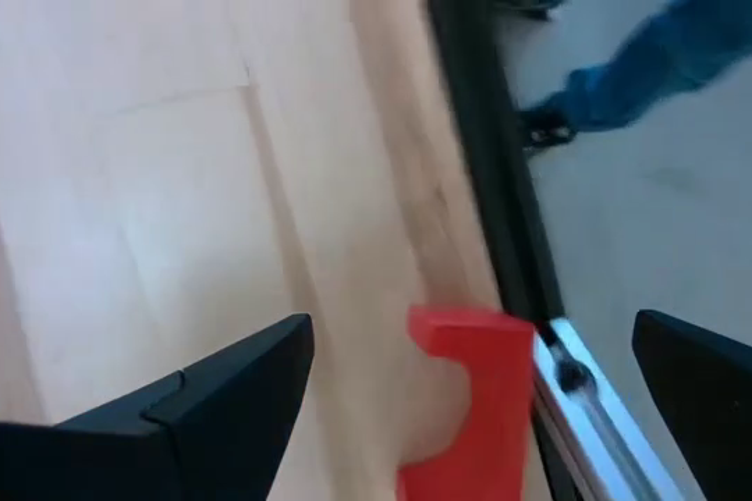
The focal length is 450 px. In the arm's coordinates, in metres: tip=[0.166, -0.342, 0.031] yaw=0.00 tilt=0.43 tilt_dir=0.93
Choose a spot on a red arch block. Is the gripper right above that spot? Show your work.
Red arch block: at (500, 397)
Going straight down, the gripper lands at: (439, 316)
Error right in the image: about 0.019 m
Error up in the image: about -0.026 m
Image right, in the arm's axes = (cos(yaw), sin(yaw)) = (cos(0.00), sin(0.00)) = (1.000, 0.000)
Image up, in the arm's axes = (-sin(yaw), cos(yaw)) = (0.000, 1.000)
Move = error right * image right + error up * image up = 0.019 * (1.000, 0.000) + (-0.026) * (0.000, 1.000) = (0.019, -0.026) m
Target = tip + move = (0.166, -0.342) + (0.019, -0.026) = (0.185, -0.368) m
Length of the move = sqrt(0.019^2 + (-0.026)^2) = 0.032 m
Lined up (within 0.02 m)? 0.032 >= 0.02, so no
